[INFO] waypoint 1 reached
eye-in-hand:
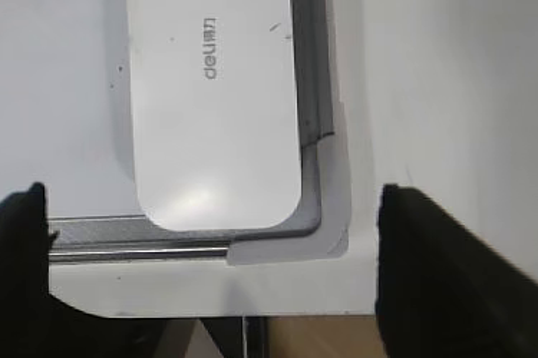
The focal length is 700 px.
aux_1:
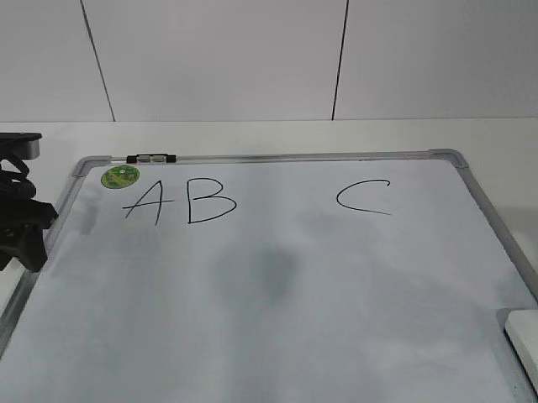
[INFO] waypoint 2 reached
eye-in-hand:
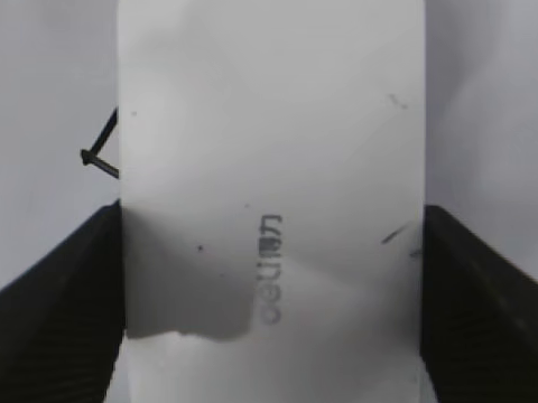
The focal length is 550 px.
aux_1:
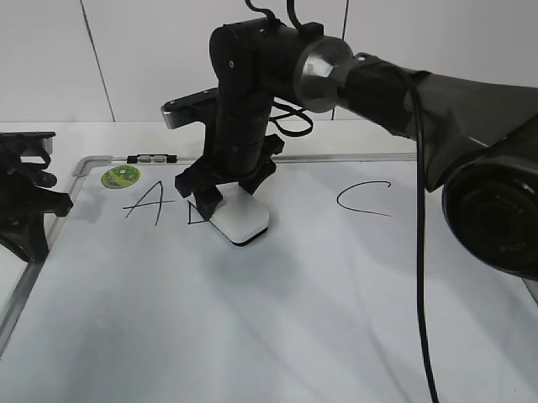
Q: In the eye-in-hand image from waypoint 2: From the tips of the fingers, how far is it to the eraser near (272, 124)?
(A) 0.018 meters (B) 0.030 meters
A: (B) 0.030 meters
